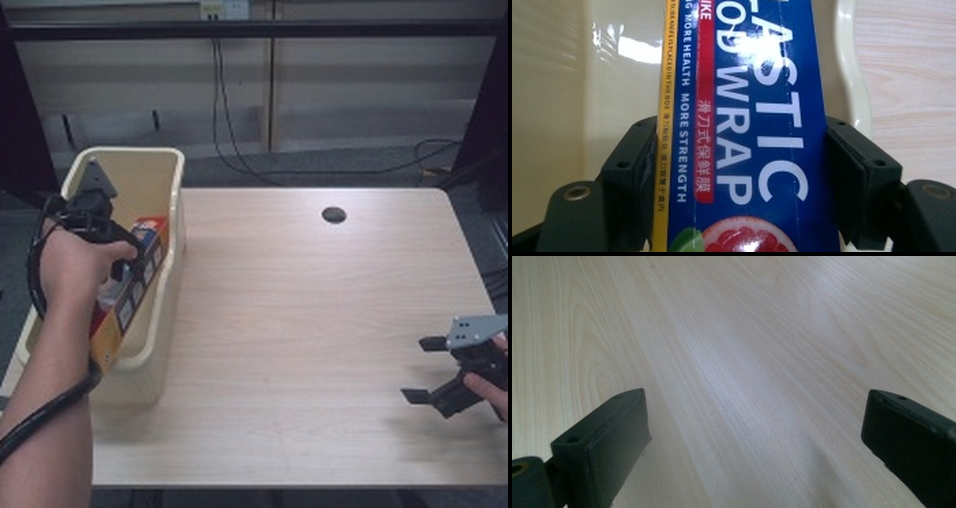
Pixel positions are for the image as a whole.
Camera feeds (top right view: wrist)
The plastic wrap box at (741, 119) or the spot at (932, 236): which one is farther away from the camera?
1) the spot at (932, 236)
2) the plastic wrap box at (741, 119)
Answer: 2) the plastic wrap box at (741, 119)
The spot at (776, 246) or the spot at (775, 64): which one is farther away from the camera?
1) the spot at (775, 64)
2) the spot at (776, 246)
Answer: 1) the spot at (775, 64)
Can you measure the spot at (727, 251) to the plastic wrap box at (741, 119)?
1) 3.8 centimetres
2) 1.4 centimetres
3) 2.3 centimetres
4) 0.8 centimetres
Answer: 1) 3.8 centimetres
